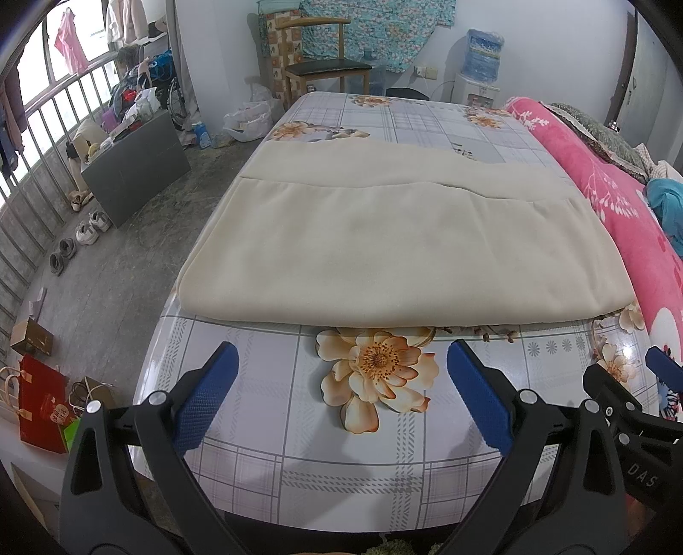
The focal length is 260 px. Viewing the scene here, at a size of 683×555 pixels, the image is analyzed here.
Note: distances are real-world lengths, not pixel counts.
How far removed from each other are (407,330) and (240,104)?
5.730ft

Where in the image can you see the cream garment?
(396, 240)

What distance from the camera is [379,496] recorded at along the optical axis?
0.13m

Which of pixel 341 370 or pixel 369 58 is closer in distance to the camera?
pixel 341 370

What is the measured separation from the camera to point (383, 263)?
0.21 metres

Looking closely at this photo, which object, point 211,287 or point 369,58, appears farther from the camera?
point 369,58

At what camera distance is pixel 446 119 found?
47.2 centimetres

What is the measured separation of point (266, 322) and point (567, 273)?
0.30 metres

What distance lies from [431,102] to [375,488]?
2.445 feet

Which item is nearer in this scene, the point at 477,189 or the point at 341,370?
the point at 341,370

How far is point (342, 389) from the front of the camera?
0.18 meters

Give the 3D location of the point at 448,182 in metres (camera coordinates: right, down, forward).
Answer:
(0.112, -0.096, 0.253)

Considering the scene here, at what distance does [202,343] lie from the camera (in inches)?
7.81

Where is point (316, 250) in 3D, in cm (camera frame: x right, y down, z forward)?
(-2.3, -1.8, 22.4)

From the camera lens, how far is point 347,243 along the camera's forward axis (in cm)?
22.5

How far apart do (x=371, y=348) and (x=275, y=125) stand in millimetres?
465

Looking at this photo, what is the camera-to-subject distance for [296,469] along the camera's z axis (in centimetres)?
14.3

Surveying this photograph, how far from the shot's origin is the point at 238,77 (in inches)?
49.03

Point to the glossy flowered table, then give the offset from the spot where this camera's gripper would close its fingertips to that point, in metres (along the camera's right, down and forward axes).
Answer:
[341, 468], offset (-0.001, 0.102, 0.014)
